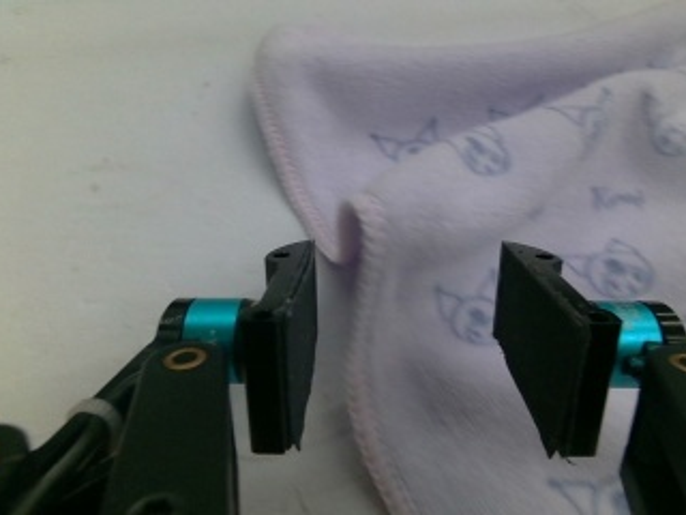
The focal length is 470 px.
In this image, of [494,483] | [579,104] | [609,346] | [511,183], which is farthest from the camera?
[579,104]

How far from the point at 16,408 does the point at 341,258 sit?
0.272ft

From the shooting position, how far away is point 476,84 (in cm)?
17.8

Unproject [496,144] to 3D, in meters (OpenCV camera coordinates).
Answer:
(0.055, -0.041, 0.165)

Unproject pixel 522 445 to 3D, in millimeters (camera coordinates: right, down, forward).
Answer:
(37, 39, 95)

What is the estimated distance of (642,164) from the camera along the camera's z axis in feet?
0.605

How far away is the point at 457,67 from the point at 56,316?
154 millimetres

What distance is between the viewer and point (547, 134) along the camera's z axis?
173 millimetres

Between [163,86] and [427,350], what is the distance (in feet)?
0.467

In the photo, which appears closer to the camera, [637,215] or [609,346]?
[609,346]

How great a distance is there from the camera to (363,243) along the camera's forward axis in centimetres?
11.3

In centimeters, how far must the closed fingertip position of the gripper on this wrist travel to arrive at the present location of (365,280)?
1.1

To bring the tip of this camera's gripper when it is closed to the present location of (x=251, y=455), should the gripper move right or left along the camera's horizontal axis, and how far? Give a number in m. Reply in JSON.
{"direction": "left", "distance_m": 0.035}

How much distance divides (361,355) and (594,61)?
0.182 metres

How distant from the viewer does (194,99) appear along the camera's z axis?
0.581 feet

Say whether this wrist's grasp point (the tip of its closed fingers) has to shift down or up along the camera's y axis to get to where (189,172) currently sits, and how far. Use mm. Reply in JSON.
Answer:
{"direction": "up", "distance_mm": 35}

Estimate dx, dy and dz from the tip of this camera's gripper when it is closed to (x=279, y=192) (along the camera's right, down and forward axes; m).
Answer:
(-0.035, -0.029, 0.043)

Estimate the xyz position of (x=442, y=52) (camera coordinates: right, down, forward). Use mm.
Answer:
(38, -77, 173)

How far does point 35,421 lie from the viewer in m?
0.106

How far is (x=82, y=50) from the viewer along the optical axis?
18.3cm

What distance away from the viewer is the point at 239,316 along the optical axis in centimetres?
7.4

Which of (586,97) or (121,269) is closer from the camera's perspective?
(121,269)

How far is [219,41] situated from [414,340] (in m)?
0.161

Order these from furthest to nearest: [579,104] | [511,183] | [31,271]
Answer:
1. [579,104]
2. [511,183]
3. [31,271]

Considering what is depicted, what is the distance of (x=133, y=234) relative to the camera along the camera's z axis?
138mm

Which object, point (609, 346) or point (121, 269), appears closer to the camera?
point (609, 346)
